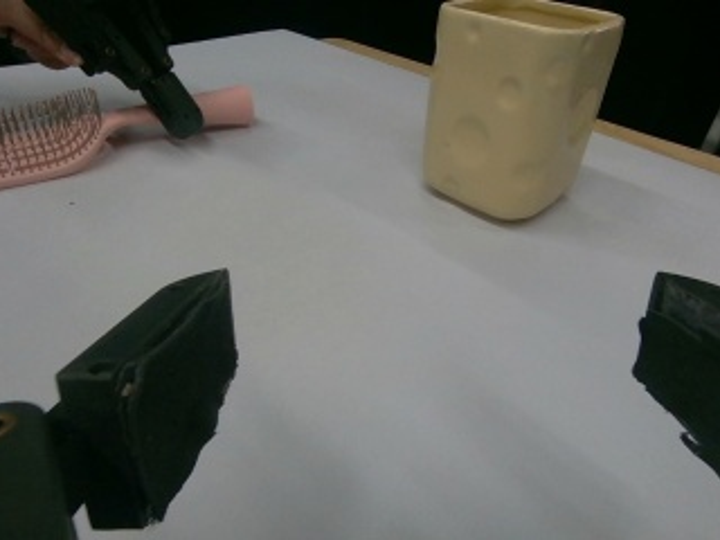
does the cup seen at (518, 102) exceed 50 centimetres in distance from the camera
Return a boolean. false
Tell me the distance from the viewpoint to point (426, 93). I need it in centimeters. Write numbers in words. forty-nine centimetres
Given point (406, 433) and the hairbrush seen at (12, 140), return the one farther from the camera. the hairbrush seen at (12, 140)
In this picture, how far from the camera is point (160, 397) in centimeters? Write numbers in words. seven centimetres
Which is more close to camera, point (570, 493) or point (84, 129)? point (570, 493)
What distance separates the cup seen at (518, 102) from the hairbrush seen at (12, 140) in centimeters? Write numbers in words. thirty-three centimetres
